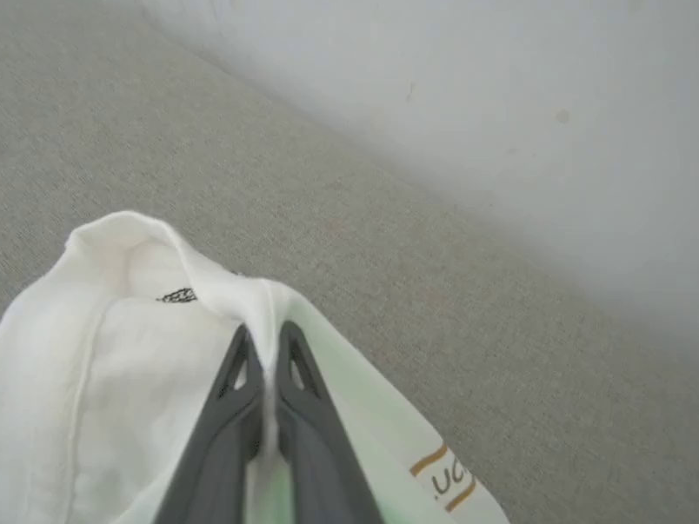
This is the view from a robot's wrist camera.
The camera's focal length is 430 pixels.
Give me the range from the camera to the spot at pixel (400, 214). ~338 millimeters
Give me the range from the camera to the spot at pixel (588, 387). ~286 millimeters
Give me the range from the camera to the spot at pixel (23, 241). ~235 millimeters
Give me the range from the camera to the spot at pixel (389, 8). ~382 millimeters
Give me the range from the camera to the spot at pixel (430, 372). ~259 millimeters
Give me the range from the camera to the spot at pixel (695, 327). ~418 millimeters
